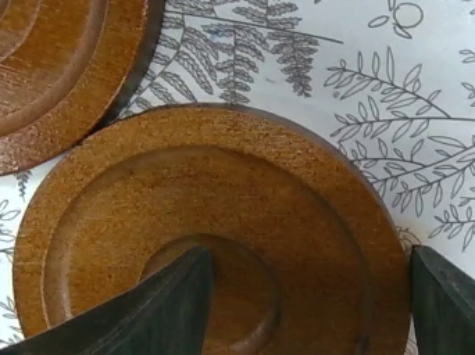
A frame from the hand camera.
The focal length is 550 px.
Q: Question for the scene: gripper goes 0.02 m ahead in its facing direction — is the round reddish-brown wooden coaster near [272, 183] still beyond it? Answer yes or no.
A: no
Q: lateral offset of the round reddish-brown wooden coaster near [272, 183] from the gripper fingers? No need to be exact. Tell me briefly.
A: I'd say 0.01 m to the left.
